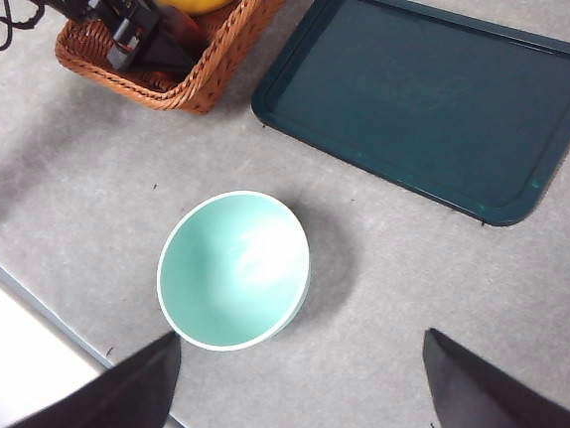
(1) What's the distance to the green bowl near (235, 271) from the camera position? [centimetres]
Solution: approximately 38.7 centimetres
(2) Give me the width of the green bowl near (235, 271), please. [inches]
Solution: approximately 5.0 inches
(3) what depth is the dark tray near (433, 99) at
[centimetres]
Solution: approximately 38.0 centimetres
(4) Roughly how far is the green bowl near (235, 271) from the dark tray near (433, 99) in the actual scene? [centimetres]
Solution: approximately 22.3 centimetres
